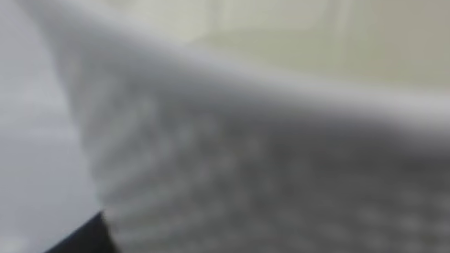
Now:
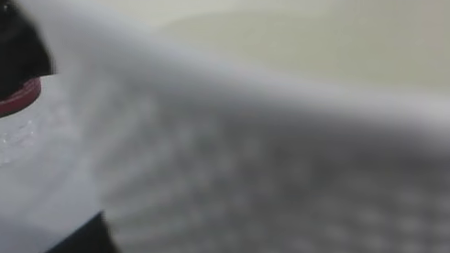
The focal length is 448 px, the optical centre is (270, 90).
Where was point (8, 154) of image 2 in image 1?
out of view
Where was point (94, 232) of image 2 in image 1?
on the gripper
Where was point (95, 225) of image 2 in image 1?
on the gripper
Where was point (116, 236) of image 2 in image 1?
on the gripper
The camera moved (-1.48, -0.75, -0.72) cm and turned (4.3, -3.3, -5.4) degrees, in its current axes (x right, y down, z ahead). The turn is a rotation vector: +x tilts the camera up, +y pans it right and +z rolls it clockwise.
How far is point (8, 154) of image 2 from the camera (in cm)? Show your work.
Match in image 1: out of view, so can't triangulate
Estimated depth ≈ 27.7 cm
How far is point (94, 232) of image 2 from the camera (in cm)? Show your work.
Match in image 1: it moves with the camera, so can't triangulate
Estimated depth ≈ 8.8 cm
